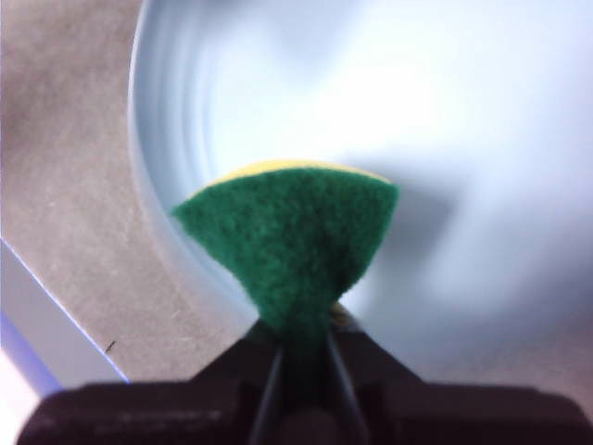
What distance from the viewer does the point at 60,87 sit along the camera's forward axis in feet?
1.007

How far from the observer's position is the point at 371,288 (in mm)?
224

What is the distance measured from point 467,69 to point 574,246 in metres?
0.106

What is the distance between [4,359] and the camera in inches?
10.63

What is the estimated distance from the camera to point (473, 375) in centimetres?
20.5

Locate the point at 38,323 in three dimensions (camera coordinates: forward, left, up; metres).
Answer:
(0.270, 0.171, -0.066)

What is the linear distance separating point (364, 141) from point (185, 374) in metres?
0.168

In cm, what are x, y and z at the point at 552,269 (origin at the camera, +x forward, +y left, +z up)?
(20.5, -12.1, -2.3)

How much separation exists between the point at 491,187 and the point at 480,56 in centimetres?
7.1

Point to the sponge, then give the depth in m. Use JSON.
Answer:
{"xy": [292, 245], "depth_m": 0.104}

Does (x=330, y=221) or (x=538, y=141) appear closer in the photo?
(x=330, y=221)

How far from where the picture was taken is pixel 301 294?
10.3cm

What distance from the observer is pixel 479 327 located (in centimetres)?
20.8

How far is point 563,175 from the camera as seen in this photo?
0.683 feet

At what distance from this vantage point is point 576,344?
196 millimetres

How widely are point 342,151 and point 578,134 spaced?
118mm

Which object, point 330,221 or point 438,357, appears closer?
point 330,221

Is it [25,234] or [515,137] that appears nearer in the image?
[515,137]
